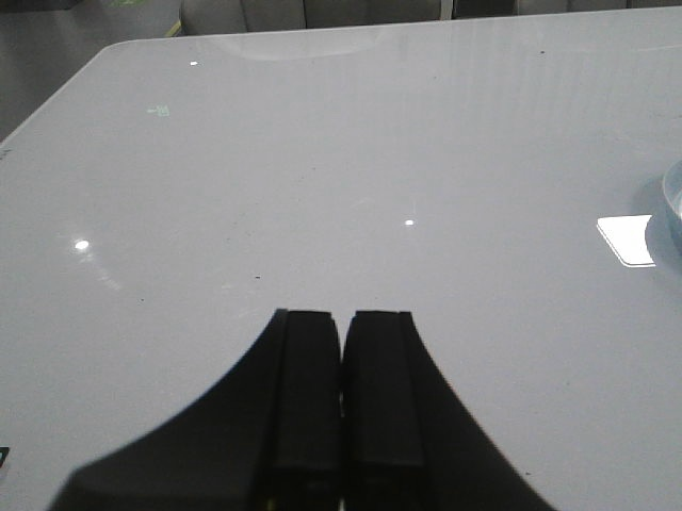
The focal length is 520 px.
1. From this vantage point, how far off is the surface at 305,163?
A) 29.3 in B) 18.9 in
B
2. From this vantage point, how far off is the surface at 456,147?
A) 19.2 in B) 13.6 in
A
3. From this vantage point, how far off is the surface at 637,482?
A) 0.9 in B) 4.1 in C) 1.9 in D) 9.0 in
D
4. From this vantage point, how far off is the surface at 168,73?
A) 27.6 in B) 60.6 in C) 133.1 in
A
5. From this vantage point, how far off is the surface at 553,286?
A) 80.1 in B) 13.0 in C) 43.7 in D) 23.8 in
B
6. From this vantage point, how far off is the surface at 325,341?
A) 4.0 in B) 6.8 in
A
